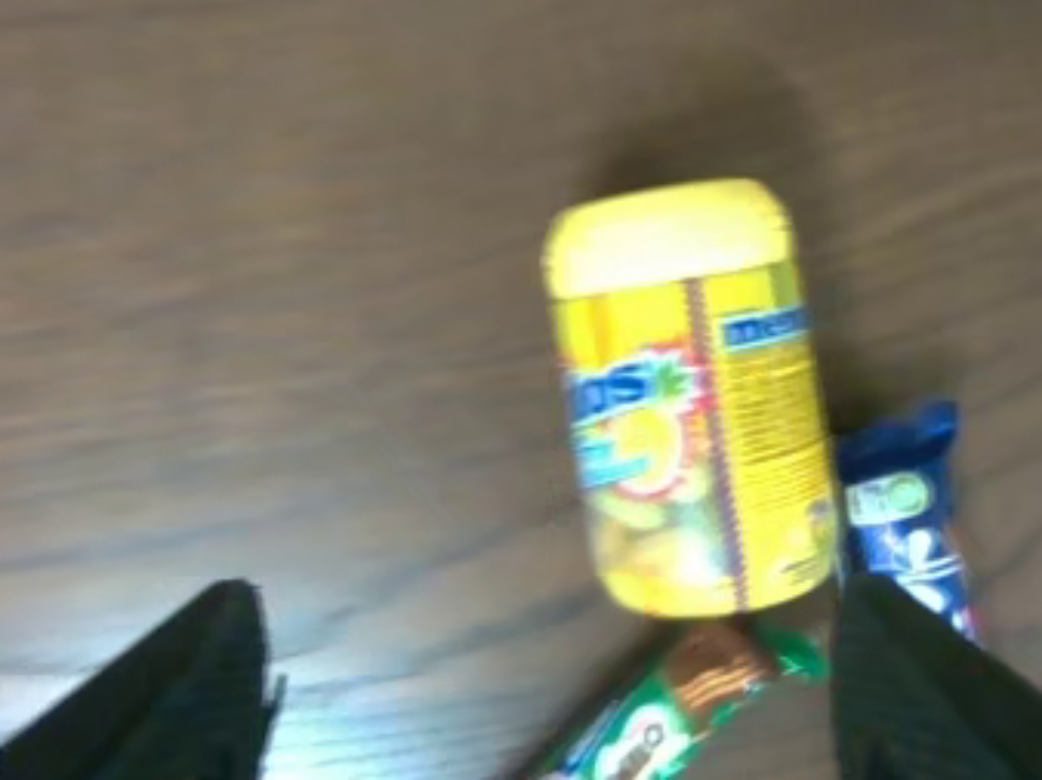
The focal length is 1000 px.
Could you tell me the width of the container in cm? Roughly 5.3 cm
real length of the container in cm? Roughly 9.0 cm
